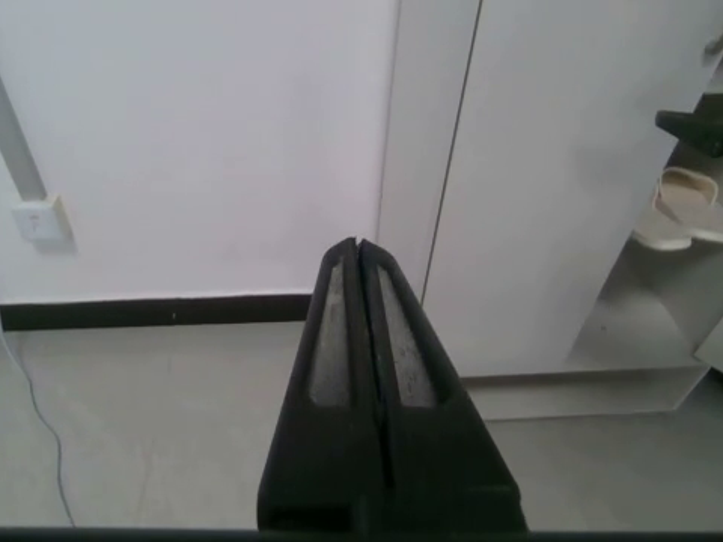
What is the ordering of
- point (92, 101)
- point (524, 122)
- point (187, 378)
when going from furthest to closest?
point (187, 378), point (92, 101), point (524, 122)

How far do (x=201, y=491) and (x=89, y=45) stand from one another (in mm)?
737

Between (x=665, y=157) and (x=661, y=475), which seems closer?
(x=665, y=157)

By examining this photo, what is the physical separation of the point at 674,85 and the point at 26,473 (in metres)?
1.10

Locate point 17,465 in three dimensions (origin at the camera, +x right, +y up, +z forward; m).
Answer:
(-0.602, -0.342, 0.783)

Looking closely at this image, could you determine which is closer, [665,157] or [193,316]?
[665,157]

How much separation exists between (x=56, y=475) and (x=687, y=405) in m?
1.23

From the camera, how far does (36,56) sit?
684mm

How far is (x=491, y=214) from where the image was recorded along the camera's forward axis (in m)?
0.64

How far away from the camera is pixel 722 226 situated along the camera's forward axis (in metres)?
0.81

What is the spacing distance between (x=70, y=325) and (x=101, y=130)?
0.45 m

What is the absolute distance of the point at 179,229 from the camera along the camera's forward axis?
0.90m

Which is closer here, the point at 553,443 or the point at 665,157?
the point at 665,157

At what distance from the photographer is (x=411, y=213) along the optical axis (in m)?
0.65

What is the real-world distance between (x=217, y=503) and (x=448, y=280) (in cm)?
53.2

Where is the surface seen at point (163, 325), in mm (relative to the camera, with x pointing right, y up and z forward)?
(-431, -119, 1012)

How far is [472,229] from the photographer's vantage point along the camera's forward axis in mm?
652

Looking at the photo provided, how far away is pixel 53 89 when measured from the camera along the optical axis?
2.343 feet

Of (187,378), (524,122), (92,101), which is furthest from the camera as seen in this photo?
(187,378)

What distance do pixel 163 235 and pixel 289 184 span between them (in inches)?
10.32

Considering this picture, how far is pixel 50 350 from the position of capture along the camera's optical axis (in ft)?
3.08

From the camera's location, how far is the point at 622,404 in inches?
40.26

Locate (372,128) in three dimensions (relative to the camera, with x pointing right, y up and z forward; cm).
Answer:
(1.5, 24.5, 84.5)
